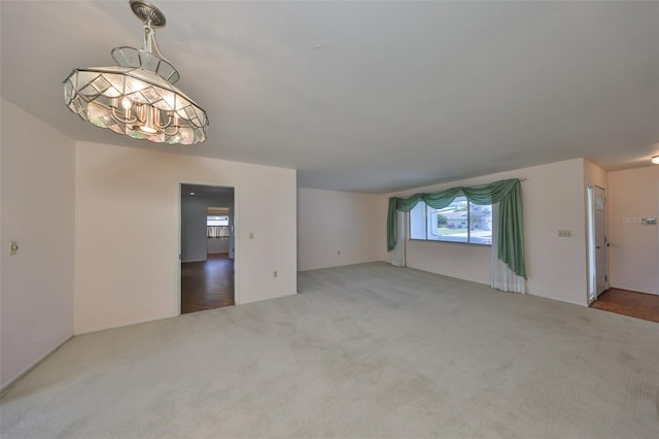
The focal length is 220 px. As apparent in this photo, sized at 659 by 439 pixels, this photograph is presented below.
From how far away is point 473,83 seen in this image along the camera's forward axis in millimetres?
1604

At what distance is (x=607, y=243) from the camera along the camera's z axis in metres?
4.38

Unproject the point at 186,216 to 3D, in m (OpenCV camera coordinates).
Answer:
(-5.08, -0.09, 7.98)

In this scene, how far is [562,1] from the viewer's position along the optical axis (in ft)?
3.34

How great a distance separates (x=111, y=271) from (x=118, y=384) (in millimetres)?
1607

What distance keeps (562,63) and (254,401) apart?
3.10 metres

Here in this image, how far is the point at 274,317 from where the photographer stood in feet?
10.3

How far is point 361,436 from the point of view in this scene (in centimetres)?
139

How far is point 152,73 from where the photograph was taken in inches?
39.6

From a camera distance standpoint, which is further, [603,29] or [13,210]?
[13,210]

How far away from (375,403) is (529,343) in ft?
6.50

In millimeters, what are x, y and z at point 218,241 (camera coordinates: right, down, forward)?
(-5003, 1001, 10125)

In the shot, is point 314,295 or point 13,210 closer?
point 13,210

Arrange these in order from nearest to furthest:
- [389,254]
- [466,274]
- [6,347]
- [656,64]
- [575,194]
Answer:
1. [656,64]
2. [6,347]
3. [575,194]
4. [466,274]
5. [389,254]

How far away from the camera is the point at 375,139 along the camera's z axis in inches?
105

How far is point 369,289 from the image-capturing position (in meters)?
4.45

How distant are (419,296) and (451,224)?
8.34 ft

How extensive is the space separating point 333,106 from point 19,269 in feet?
10.1

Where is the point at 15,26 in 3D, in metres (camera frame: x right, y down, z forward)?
(-1.60, -0.98, 1.14)

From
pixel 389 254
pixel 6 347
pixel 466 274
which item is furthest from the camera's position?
pixel 389 254

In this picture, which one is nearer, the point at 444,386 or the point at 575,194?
the point at 444,386

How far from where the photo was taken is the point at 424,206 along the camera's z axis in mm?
6254

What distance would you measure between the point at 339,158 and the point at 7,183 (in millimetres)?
3282
